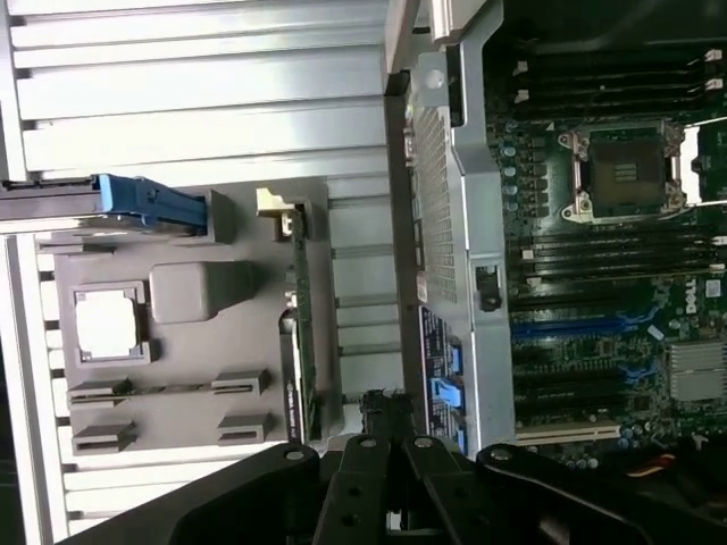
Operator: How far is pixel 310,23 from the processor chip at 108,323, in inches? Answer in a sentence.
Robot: I'd say 11.0 inches.
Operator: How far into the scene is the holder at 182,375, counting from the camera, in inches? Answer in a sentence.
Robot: The holder at 182,375 sits about 14.0 inches away.
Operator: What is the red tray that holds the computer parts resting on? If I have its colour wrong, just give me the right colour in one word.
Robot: Grey
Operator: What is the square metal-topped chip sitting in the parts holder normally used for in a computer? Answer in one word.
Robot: Processing
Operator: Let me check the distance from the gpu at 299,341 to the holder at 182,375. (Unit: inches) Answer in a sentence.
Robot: I get 5.2 inches.
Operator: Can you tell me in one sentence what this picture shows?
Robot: A black gripper is above an open Dell computer and a grey tray of computer parts resting on a slatted metal surface.
